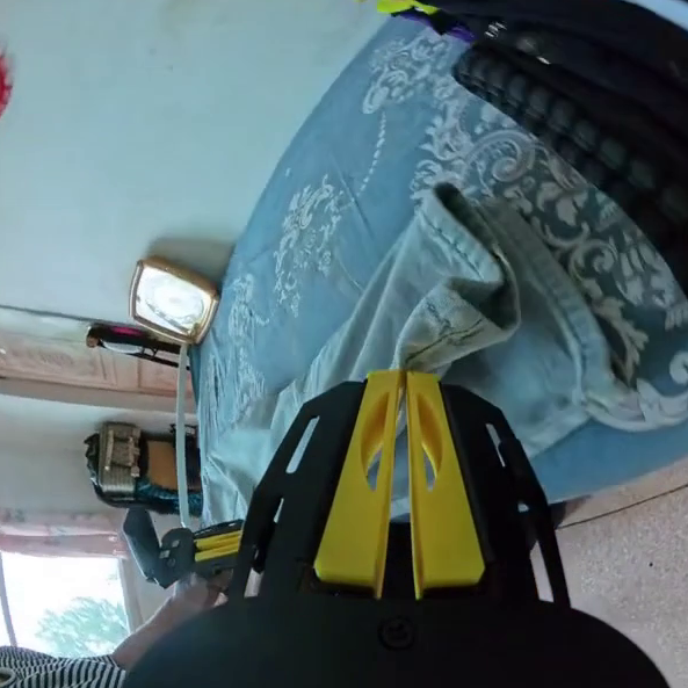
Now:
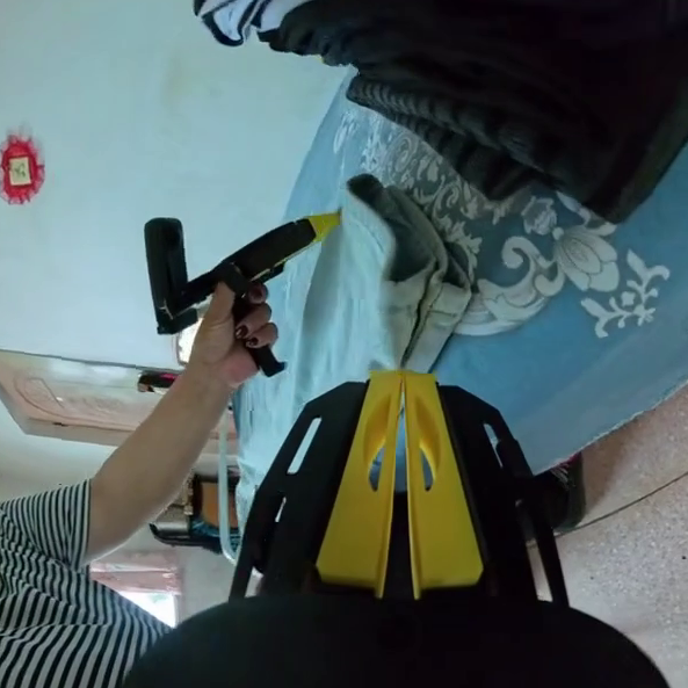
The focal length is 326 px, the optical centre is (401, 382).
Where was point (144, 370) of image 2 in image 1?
[94, 323]
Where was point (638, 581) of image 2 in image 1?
[606, 581]
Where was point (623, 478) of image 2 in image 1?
[604, 489]
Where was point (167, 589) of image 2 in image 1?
[114, 554]
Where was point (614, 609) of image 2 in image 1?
[580, 603]
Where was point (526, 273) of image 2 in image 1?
[687, 389]
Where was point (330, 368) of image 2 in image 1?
hidden
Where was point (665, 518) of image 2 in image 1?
[637, 529]
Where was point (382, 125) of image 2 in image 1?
[464, 109]
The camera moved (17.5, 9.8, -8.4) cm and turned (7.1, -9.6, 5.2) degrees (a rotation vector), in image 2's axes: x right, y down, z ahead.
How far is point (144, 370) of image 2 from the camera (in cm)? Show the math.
Match in image 1: (94, 323)
Lens distortion: too large to triangulate
Depth ≈ 200.4 cm
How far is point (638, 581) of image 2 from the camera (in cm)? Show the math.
Match in image 1: (606, 581)
Lens distortion: too large to triangulate
Depth ≈ 75.5 cm
